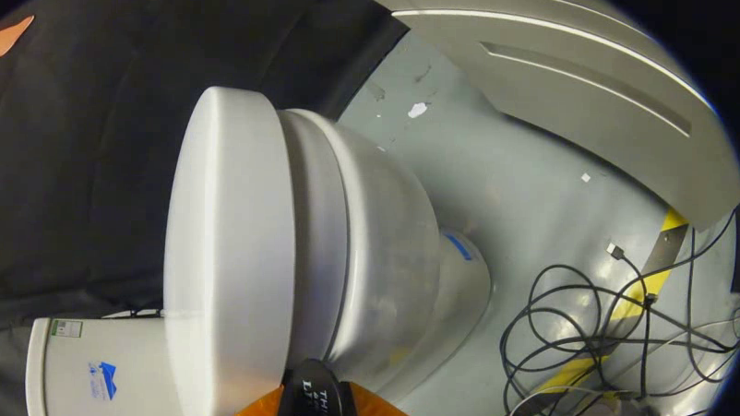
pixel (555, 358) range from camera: 27.1 centimeters
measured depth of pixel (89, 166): 53.4 centimeters
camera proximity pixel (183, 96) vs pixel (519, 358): pixel (519, 358)
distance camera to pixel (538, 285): 32.4 centimeters
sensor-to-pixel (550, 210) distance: 34.7 centimeters
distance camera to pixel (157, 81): 52.8 centimeters
